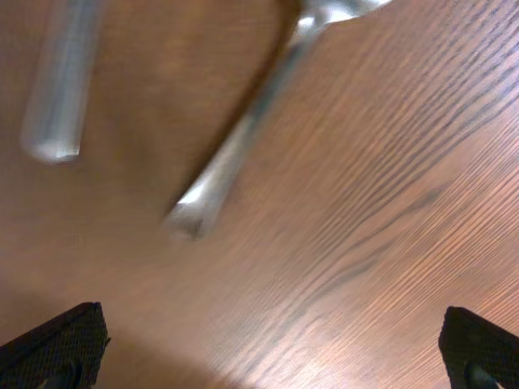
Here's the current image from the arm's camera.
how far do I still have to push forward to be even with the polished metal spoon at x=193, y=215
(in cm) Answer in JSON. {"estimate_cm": 9.3}
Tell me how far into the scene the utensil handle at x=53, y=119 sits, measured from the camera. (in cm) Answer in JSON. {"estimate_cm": 17.0}
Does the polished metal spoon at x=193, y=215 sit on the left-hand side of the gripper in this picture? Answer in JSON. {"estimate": true}
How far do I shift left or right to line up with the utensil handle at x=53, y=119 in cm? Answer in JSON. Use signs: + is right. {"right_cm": -10.6}
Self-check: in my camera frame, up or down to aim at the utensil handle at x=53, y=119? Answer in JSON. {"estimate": "up"}
